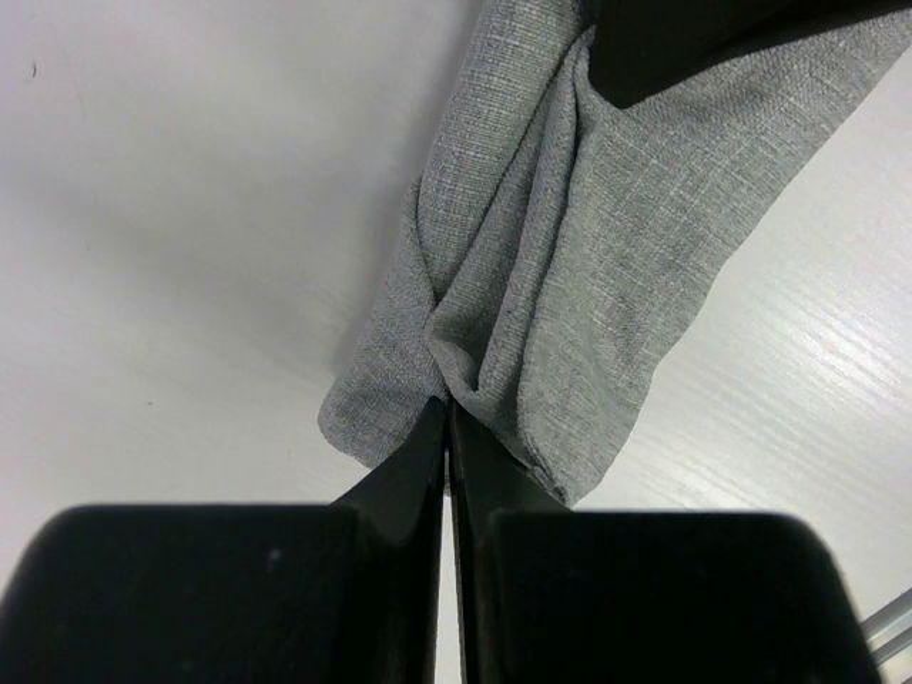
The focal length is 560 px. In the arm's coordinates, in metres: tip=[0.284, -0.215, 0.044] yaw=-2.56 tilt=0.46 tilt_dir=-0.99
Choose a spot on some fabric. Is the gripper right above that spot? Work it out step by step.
Fabric: at (572, 221)
Where the gripper would land: (445, 360)
Gap right in the picture ~ 0.032 m
Gap up in the picture ~ 0.050 m
Picture right, in the arm's axes = (cos(yaw), sin(yaw)) = (cos(-2.56), sin(-2.56)) = (-0.836, -0.549)
Picture up, in the arm's axes = (-sin(yaw), cos(yaw)) = (0.549, -0.836)
Move = gap right * picture right + gap up * picture up = 0.032 * (-0.836, -0.549) + 0.050 * (0.549, -0.836) = (0.001, -0.059) m
Goal = tip + move = (0.284, -0.215) + (0.001, -0.059) = (0.285, -0.274) m
Length of the move = sqrt(0.001**2 + (-0.059)**2) = 0.059 m
Lined up (within 0.02 m)? 0.059 >= 0.02, so no
